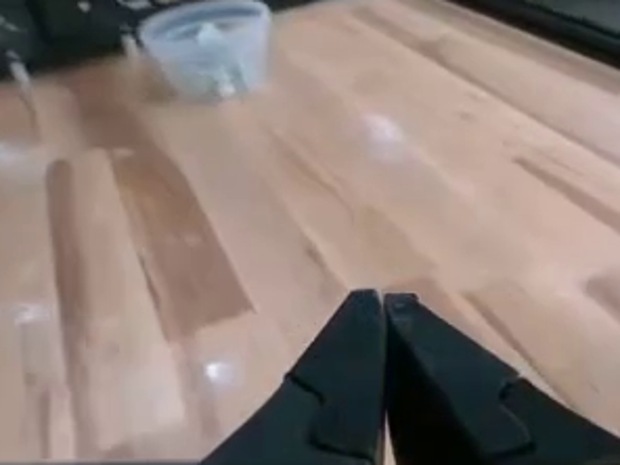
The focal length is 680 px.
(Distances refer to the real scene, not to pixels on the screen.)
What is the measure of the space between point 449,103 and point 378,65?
100 mm

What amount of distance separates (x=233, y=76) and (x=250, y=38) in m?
0.033

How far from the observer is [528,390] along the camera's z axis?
7.1 centimetres

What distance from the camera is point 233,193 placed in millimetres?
415

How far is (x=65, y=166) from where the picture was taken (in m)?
0.477

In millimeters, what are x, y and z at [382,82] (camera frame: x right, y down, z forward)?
(57, -117, 523)

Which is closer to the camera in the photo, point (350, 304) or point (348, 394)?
point (348, 394)

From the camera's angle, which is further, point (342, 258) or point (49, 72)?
point (49, 72)

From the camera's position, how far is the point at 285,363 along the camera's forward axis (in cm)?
29.0

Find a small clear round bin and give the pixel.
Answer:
(206, 47)

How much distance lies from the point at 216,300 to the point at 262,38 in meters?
0.275

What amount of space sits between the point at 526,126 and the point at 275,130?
0.561 feet

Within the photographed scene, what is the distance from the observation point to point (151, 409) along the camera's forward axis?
0.280 m

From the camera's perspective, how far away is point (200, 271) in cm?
35.4

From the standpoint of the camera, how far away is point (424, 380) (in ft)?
0.251

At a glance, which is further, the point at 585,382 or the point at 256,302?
the point at 256,302

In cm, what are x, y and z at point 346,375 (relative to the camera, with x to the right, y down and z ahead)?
(0.4, 1.6, 7.5)

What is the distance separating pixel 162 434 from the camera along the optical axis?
268 millimetres
